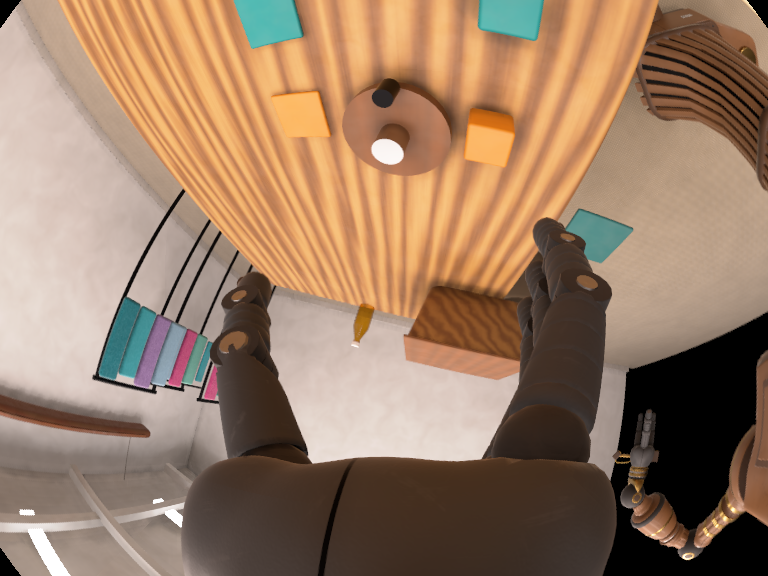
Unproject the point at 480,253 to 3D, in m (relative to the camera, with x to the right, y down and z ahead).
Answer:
(0.220, -0.079, 0.608)

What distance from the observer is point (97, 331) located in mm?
2062

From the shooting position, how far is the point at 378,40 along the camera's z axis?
24.6cm

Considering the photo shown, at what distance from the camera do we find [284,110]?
1.209 feet

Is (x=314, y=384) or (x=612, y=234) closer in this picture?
(x=612, y=234)

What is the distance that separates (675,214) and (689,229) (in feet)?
0.74

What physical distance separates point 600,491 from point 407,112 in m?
0.39

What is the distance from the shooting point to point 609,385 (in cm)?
358.8

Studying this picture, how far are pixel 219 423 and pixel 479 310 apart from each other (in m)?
5.14

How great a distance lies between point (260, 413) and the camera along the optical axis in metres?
0.07

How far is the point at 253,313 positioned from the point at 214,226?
3.77 m

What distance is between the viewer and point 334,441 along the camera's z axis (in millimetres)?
3794

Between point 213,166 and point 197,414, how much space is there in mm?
5304

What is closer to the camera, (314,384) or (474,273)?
(474,273)

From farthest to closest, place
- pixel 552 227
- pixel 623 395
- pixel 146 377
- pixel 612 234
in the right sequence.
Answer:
pixel 623 395, pixel 146 377, pixel 612 234, pixel 552 227

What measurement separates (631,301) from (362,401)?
3.79 metres

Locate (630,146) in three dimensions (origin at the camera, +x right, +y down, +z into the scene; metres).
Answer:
(1.221, -0.701, 0.869)

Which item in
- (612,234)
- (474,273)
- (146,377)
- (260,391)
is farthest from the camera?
(146,377)

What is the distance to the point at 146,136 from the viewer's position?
463mm

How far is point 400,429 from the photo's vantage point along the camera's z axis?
12.464 ft

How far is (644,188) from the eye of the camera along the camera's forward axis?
3.331 ft

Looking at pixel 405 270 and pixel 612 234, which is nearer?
pixel 612 234

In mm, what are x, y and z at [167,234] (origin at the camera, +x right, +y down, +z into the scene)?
(-2987, -738, 2997)
